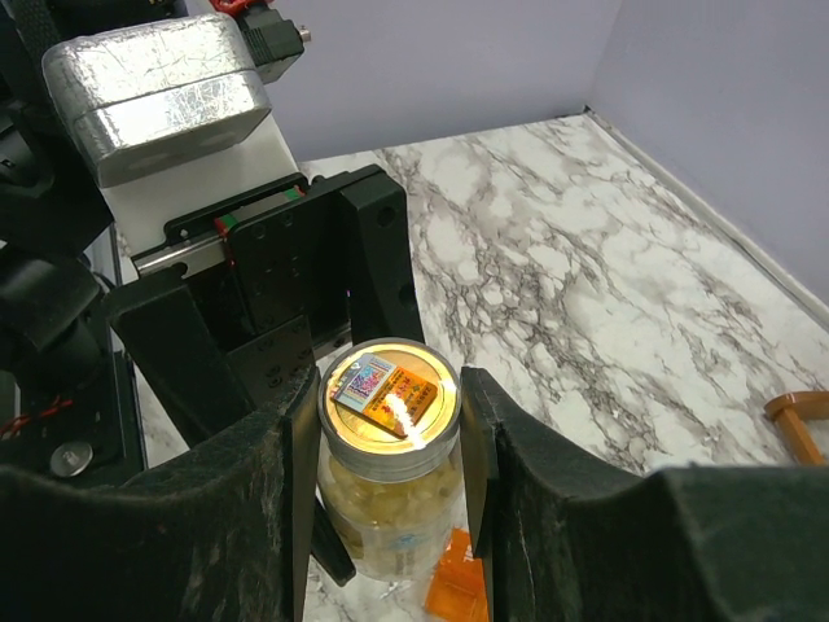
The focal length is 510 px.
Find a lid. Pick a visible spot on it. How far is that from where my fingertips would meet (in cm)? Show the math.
Where the fingertips would meet: at (393, 376), depth ≈ 14.9 cm
Lid: at (378, 456), depth ≈ 12.8 cm
Forward = object depth - fingertip depth = 12.8 - 14.9 = -2.1 cm
Right of the fingertips ≈ -0.3 cm
Down from the fingertips ≈ 1.8 cm
Total distance = sqrt(forward^2 + right^2 + down^2) = sqrt((-2.1)^2 + (-0.3)^2 + 1.8^2) = 2.8 cm
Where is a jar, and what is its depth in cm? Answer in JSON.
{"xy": [390, 482], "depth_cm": 13.7}
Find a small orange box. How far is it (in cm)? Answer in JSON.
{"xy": [456, 599], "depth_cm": 35.2}
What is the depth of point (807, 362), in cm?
54.0
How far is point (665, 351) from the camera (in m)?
0.529
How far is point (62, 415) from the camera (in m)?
0.416
